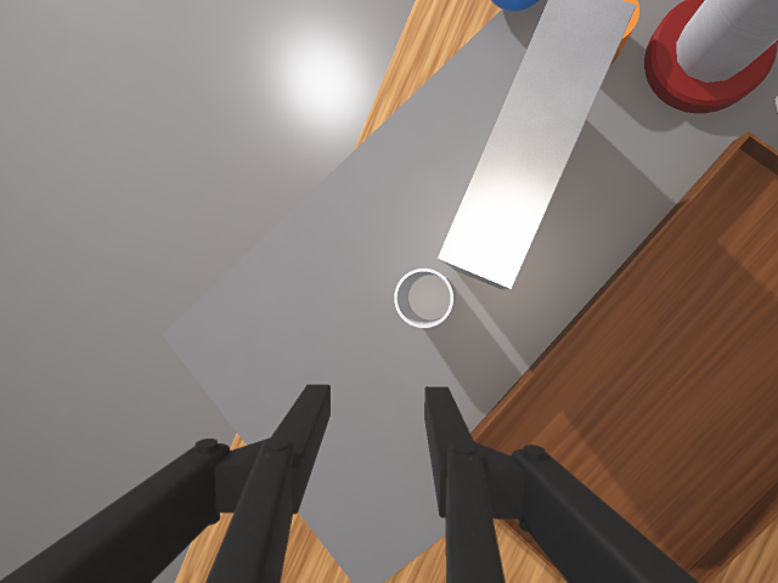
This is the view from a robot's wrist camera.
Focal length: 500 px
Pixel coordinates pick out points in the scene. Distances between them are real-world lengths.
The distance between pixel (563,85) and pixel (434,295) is 21.4 cm.
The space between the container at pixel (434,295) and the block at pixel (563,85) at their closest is 0.9 cm.
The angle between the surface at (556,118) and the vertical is 90°.
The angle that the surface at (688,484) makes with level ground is 0°.
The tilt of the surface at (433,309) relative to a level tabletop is 0°.
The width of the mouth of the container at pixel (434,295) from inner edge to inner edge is 4.2 cm.
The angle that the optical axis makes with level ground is 79°.
